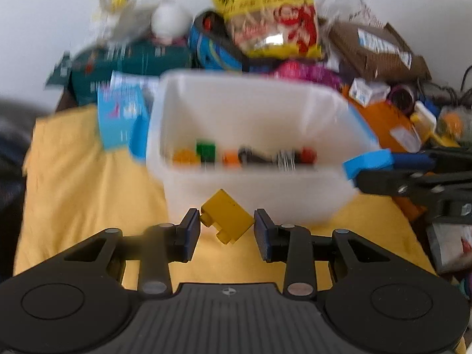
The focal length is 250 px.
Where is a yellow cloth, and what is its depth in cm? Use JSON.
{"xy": [74, 175], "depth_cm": 31.9}
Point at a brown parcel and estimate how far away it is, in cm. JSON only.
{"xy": [379, 56], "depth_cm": 43.5}
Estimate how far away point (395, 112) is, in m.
0.471
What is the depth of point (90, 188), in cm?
32.3
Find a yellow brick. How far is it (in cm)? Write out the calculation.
Location: (227, 217)
Edge pixels: (215, 227), (238, 204)
Apparent span = sqrt((238 - 215)^2 + (227 - 204)^2) = 33 px
True span: about 2.0 cm
Distance = focal length * true span / apparent span = 250 * 2.0 / 33 = 15.2 cm
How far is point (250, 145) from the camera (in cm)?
42.3
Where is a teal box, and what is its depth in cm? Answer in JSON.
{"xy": [127, 69], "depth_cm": 45.6}
